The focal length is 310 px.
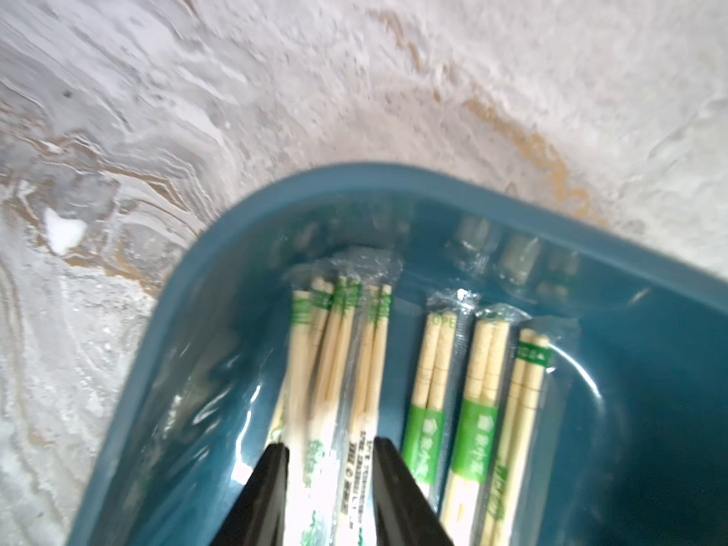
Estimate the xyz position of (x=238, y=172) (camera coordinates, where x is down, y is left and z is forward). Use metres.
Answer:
(-0.040, 0.053, 0.125)

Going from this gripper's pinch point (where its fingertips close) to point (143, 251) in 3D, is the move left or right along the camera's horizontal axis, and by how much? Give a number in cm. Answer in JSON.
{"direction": "left", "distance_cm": 8.5}

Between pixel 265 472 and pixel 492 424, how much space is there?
0.285 ft

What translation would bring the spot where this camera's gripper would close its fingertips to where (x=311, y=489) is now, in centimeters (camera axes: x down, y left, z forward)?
(2.1, 0.8, 1.4)

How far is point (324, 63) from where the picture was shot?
127 mm

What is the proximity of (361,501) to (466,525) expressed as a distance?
0.042 metres

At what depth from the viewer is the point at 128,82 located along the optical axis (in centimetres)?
12.5

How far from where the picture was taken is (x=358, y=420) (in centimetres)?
11.3

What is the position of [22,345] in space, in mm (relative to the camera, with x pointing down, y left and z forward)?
(31, 156, 122)

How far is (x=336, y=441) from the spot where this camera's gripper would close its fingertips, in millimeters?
19

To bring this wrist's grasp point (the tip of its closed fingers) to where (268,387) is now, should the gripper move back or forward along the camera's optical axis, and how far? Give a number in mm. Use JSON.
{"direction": "forward", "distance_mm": 25}

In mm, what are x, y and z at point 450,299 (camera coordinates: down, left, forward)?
(10, -33, 122)

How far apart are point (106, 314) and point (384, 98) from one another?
0.147 m

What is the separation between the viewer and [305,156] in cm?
12.6

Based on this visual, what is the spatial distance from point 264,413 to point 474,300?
0.092 meters

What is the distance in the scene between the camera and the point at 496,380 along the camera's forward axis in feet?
0.396

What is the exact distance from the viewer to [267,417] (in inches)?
4.66

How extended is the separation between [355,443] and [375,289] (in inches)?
2.12

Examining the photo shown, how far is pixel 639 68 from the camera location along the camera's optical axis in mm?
129

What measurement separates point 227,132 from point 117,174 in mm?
53

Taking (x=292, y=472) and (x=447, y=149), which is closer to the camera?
(x=292, y=472)

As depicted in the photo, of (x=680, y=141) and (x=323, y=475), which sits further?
(x=680, y=141)

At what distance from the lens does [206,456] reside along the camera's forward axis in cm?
11.2

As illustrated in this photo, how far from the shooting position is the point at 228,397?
11.3 cm
